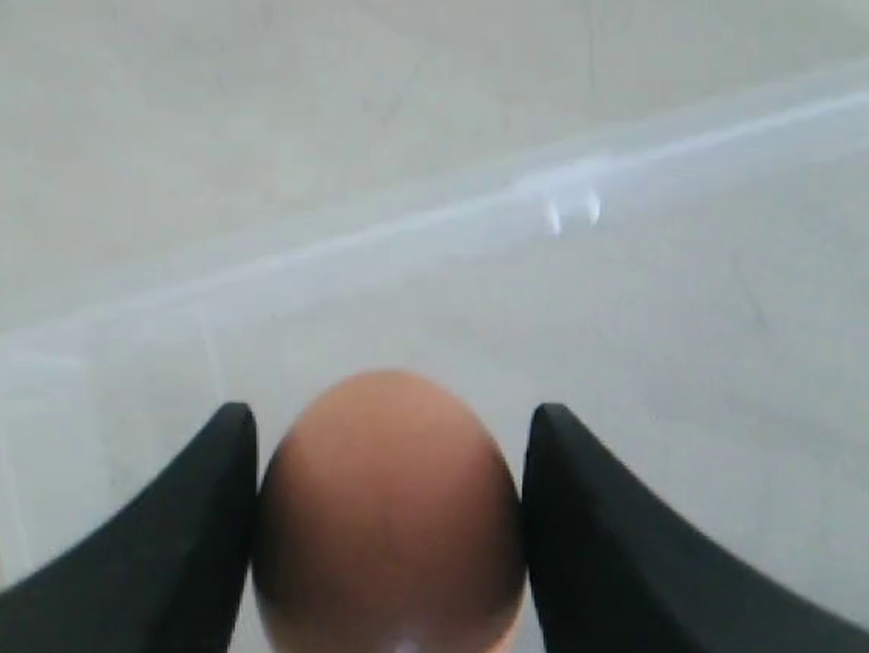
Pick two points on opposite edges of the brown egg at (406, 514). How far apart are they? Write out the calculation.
Physical size ≈ 3.8 cm
Endpoints: (260, 514), (519, 514)
Apparent size = 519 - 260 = 259 px
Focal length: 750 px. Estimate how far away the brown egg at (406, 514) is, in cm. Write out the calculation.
Depth = focal length × physical size / apparent size = 750 × 3.8 / 259 = 11.0 cm
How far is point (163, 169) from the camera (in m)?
0.244
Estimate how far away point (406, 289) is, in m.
0.243
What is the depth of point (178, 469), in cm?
9.4
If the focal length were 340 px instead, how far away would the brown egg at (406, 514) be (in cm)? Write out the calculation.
Depth = focal length × physical size / apparent size = 340 × 3.8 / 259 = 5.0 cm
